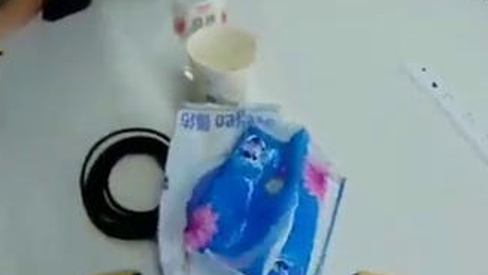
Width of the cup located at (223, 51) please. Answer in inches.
2.2 inches.
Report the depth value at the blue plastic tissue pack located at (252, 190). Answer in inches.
10.1 inches.
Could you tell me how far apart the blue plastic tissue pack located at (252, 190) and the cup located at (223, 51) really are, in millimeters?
130 millimeters.
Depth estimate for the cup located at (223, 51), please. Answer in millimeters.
285 millimeters.
